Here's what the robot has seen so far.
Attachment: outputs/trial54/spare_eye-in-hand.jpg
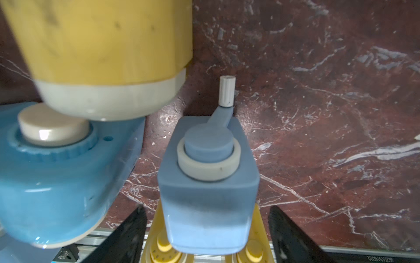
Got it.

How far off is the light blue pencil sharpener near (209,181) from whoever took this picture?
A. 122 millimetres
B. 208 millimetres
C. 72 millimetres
C
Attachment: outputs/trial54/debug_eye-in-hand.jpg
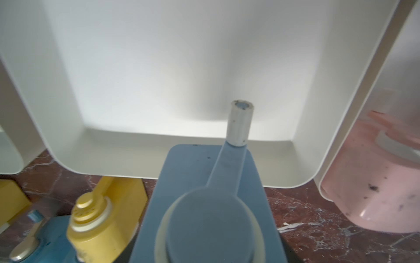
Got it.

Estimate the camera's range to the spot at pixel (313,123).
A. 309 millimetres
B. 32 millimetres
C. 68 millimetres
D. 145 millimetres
D
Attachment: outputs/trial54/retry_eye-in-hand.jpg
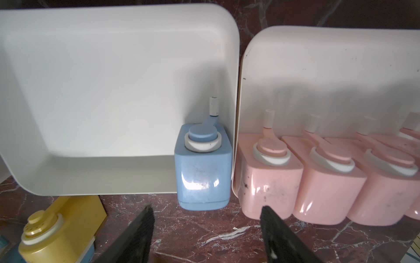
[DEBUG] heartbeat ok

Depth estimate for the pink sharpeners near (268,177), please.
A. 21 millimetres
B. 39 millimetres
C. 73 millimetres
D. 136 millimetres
D
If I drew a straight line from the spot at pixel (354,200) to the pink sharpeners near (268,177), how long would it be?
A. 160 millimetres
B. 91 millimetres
B
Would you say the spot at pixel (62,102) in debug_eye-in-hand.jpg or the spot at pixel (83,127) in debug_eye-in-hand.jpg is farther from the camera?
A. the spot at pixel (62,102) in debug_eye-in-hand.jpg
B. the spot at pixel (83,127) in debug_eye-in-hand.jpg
B
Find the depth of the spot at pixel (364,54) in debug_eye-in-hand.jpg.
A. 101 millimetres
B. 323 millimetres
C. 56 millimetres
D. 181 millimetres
A
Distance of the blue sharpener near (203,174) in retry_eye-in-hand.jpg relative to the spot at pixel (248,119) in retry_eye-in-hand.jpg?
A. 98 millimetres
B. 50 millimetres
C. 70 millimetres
A
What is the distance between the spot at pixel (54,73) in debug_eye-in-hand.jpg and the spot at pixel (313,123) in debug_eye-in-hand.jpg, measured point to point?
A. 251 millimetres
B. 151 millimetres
A
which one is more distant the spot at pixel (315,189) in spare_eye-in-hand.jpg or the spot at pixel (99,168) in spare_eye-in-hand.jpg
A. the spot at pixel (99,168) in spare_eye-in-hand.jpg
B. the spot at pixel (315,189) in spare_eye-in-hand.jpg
B
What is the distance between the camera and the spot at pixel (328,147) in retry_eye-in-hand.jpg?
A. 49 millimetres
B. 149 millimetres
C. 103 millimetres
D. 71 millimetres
B
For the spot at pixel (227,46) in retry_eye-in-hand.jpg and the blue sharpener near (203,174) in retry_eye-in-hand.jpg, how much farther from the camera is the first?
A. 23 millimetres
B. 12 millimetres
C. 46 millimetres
A
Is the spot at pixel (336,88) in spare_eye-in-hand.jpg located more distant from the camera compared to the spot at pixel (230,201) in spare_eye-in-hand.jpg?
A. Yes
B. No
A
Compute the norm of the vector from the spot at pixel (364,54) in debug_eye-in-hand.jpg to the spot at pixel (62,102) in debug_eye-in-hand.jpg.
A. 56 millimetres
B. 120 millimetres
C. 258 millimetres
C
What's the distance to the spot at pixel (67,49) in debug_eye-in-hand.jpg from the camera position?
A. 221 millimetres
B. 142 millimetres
B
